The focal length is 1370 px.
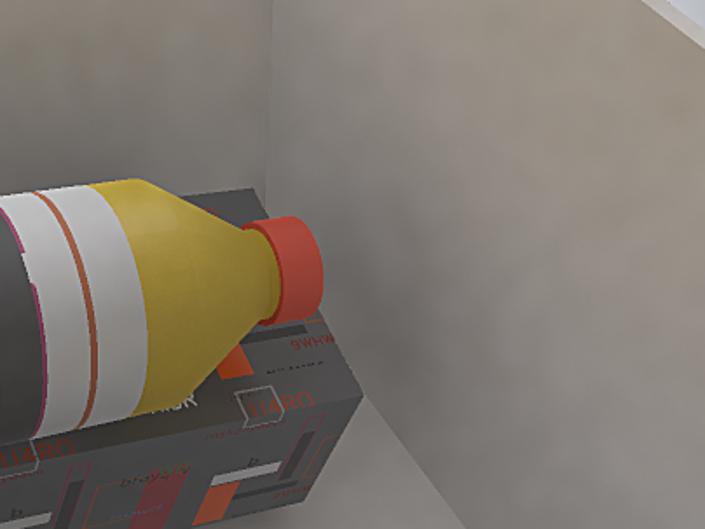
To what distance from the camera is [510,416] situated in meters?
0.418

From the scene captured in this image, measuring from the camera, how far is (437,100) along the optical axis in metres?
0.401

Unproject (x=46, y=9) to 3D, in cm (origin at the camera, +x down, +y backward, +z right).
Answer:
(-8.1, -43.2, -9.7)

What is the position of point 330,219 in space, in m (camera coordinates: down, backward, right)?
(-0.016, -0.490, -0.008)

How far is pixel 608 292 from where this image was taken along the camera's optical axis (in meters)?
0.355

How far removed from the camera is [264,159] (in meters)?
0.525

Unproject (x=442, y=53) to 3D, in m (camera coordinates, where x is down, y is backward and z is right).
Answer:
(-0.059, -0.391, 0.025)

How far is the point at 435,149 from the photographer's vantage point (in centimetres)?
41.0

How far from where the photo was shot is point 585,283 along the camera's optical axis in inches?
14.27

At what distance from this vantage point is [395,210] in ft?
1.458

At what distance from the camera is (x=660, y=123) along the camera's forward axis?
31.7cm

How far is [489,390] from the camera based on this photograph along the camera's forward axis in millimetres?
425
